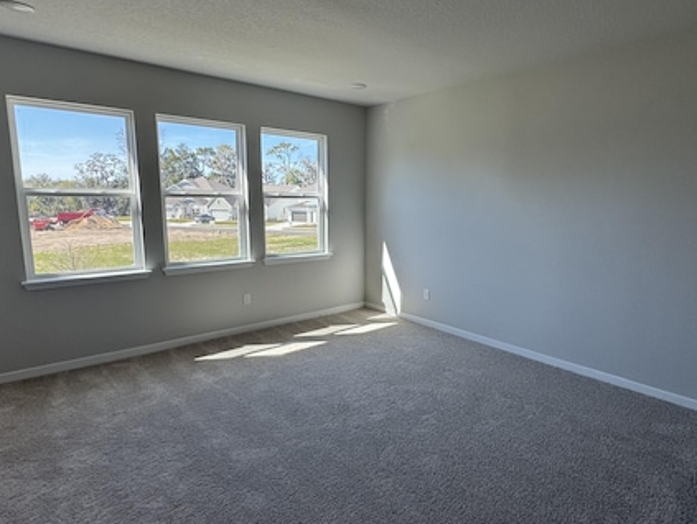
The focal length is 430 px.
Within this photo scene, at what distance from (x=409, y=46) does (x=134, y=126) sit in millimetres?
2457

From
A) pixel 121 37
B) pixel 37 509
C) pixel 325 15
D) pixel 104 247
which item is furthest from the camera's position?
pixel 104 247

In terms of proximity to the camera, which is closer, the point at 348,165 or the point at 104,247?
the point at 104,247

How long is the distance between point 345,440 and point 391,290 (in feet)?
9.51

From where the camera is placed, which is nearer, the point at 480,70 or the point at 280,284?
the point at 480,70

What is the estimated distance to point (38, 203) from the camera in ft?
11.8

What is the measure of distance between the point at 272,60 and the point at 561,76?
238cm

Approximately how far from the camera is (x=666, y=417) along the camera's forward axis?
276 cm

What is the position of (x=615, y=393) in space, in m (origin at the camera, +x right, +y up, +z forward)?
(2.03, -0.99, 3.14)

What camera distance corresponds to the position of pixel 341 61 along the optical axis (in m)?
3.60

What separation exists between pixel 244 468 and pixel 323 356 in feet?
5.51

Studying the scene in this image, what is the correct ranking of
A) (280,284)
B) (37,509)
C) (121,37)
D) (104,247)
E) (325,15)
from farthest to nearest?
(280,284), (104,247), (121,37), (325,15), (37,509)

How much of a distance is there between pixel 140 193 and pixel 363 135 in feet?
8.86

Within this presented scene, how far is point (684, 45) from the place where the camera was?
2731 millimetres

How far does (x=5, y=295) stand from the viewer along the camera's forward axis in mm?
3486

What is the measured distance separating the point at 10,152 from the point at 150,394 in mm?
2076

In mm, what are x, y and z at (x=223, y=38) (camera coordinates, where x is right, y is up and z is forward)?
(-886, 1605, 3175)

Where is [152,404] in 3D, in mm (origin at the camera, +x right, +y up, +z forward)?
(-1366, -1002, 3147)

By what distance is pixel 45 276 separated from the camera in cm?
367

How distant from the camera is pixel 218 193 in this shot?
4.45m

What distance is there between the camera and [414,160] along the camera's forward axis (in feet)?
15.9

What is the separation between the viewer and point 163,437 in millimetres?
2712

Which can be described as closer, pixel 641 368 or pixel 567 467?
pixel 567 467
